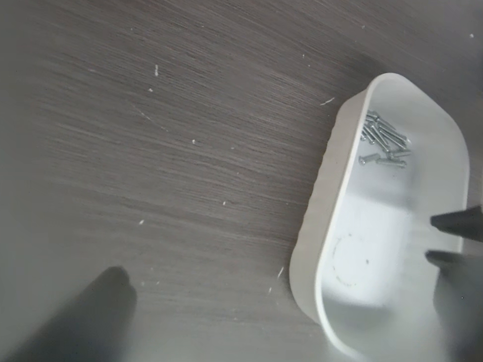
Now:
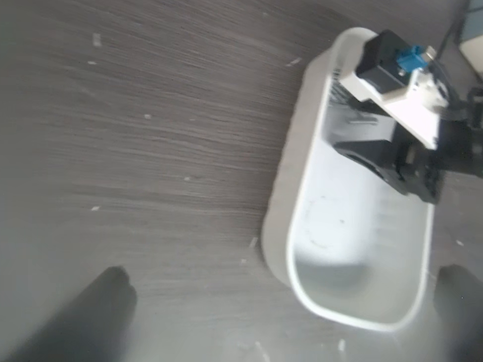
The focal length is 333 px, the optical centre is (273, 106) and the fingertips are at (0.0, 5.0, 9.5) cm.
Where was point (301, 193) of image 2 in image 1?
[331, 229]
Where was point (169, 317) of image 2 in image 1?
[194, 335]
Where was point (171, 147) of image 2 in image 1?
[212, 172]
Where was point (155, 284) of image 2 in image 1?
[187, 301]
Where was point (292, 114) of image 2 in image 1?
[324, 151]
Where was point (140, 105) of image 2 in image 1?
[188, 131]
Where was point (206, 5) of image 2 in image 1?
[251, 45]
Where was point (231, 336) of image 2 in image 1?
out of view
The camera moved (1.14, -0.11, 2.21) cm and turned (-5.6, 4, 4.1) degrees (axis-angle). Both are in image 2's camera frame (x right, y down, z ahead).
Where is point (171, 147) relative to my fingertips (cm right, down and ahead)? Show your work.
Match in image 1: (212, 172)
Lens distortion: small
Without the rotation = (212, 172) rotated by (5.6, -4, -4.1) degrees = (192, 144)
Parallax in x = 192 - 171 = 21 px
Pixels from centre = 192 - 273 = -81 px
Depth = (focal length * move right - pixels from centre * move ahead) / parallax = (333 * 1.14 - (-81) * 2.21) / 21 = (379.62 - (-179.01)) / 21 = 558.63 / 21 = 26.6 cm
Right of the camera ≈ -8.2 cm
Down from the camera ≈ 3.1 cm
Offset = (right, down, depth) - fingertips = (-8.2, 3.1, 26.6) - (0.0, 5.0, 9.5) = (-8.2, -1.9, 17.1) cm
If I closed now, would that point be between the fingertips? no
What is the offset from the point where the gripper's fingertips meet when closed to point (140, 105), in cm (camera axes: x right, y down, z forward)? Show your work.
Match in image 1: (188, 131)
Lens distortion: small
Without the rotation = (188, 131) rotated by (5.6, -4, -4.1) degrees = (164, 106)
Parallax in x = 164 - 140 = 24 px
Pixels from centre = 164 - 273 = -109 px
Depth = (focal length * move right - pixels from centre * move ahead) / parallax = (333 * 1.14 - (-109) * 2.21) / 24 = (379.62 - (-240.89)) / 24 = 620.51 / 24 = 25.9 cm
Right of the camera = (x - centre x) * depth / focal length = (140 - 273) * 25.9 / 333 = -10.3 cm
Down from the camera = (y - centre y) * depth / focal length = (105 - 106) * 25.9 / 333 = -0.1 cm
Offset = (right, down, depth) - fingertips = (-10.3, -0.1, 25.9) - (0.0, 5.0, 9.5) = (-10.3, -5.1, 16.4) cm
If I closed now, would that point be between the fingertips? no
